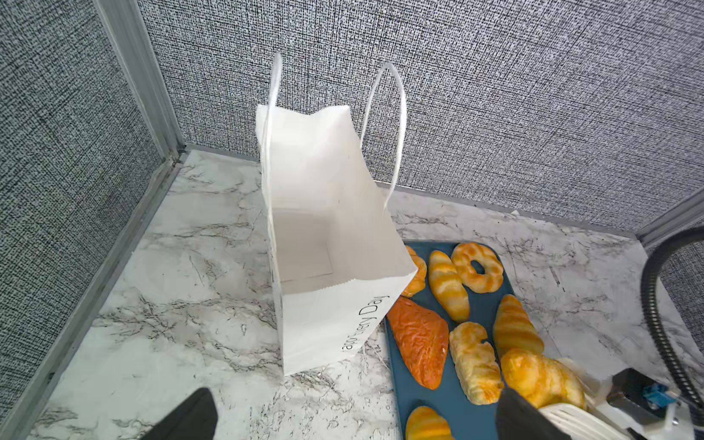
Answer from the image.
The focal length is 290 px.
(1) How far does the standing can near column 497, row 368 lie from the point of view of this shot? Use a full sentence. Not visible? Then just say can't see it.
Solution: can't see it
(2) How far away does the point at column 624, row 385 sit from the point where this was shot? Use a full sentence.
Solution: The distance between the lens and the point at column 624, row 385 is 10 inches.
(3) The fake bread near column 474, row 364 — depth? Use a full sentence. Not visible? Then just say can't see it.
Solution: The camera sees the fake bread near column 474, row 364 at a depth of 16 inches.
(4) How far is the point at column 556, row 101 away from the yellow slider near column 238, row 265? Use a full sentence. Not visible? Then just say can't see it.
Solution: can't see it
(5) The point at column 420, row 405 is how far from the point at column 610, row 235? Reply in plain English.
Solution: Straight-line distance, the point at column 610, row 235 to the point at column 420, row 405: 26 inches.
